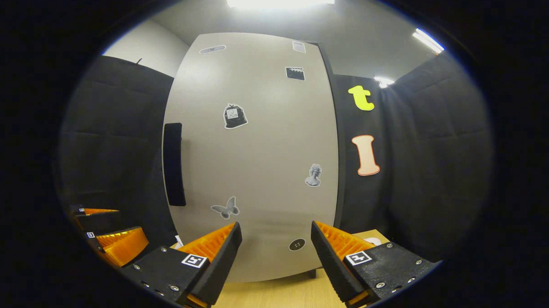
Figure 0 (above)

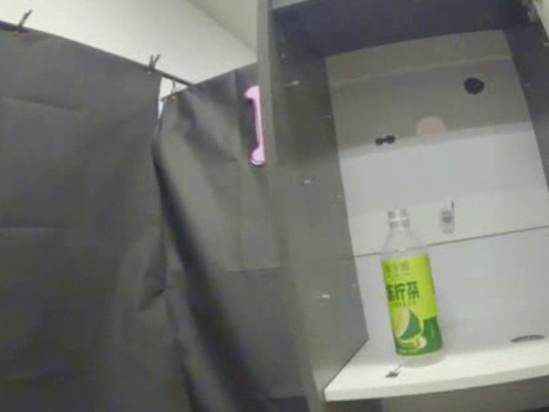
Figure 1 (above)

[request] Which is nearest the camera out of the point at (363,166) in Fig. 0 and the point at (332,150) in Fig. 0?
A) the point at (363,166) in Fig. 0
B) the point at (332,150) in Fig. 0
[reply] B
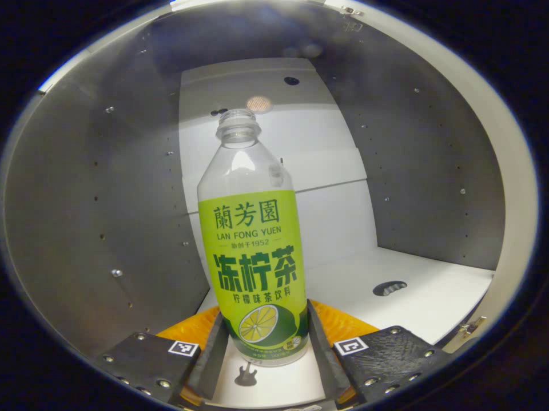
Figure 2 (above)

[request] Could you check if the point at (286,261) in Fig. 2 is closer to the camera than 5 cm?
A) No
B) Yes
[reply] A
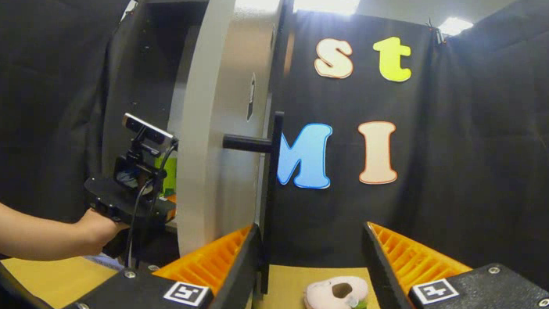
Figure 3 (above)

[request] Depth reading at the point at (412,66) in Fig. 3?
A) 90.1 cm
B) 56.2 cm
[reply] A
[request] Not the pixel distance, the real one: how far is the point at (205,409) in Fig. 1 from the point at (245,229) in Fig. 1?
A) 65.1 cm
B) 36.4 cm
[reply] A
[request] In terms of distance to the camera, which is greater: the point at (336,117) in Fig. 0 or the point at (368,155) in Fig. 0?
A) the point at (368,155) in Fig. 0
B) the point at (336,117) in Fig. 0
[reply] A
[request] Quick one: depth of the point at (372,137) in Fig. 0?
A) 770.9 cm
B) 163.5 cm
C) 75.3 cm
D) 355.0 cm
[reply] C
